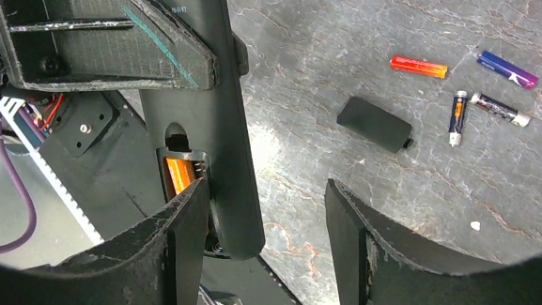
fingertips to the blue-purple battery seen at (x=500, y=66) (centimetres)	23
distance, fingertips to the orange battery seen at (x=399, y=63) (centimetres)	20
